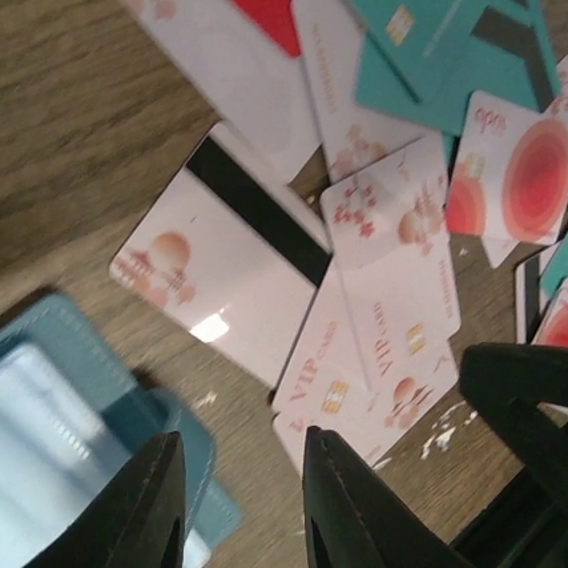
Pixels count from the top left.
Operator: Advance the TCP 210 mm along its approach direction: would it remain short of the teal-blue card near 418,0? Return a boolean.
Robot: False
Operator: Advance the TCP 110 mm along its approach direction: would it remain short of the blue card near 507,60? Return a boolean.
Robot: True
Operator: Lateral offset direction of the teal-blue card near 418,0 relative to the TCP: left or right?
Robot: Right.
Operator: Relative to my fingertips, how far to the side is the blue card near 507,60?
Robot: Right: 10.4 cm.
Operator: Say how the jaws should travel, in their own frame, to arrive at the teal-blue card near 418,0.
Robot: Right: 5.9 cm, up: 8.1 cm and forward: 12.5 cm.
